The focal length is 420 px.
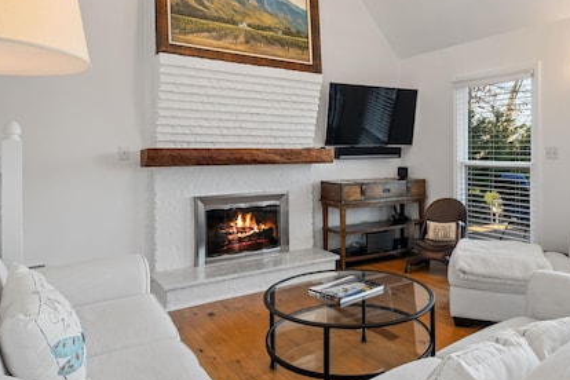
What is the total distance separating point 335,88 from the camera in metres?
4.53

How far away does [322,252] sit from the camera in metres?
4.48

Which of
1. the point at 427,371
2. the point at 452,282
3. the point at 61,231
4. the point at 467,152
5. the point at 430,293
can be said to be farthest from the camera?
the point at 467,152

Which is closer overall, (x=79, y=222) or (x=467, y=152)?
(x=79, y=222)

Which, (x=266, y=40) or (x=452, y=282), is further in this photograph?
(x=266, y=40)

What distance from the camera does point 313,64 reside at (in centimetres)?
432

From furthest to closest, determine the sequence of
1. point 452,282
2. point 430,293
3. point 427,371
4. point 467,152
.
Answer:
point 467,152 > point 452,282 > point 430,293 > point 427,371

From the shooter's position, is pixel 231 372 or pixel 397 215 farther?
pixel 397 215

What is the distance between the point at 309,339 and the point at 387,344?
0.47 metres

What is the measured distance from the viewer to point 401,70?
5193mm

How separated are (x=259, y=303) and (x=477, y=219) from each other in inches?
98.0

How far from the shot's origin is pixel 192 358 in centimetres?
173

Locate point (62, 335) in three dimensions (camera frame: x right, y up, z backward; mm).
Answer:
(-662, -437, -1428)

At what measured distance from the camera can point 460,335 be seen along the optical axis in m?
2.78

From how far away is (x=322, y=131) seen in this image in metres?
4.79

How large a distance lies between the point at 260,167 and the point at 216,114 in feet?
2.40

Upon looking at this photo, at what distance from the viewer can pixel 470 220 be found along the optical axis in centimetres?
448

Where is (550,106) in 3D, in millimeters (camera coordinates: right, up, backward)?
(2453, 768, -3560)

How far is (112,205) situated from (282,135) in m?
1.69

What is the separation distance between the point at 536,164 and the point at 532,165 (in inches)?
1.8

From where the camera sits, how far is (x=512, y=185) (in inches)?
158

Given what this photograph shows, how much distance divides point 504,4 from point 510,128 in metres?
1.21

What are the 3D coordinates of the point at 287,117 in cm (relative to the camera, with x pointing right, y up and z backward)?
(4, 75, -434)
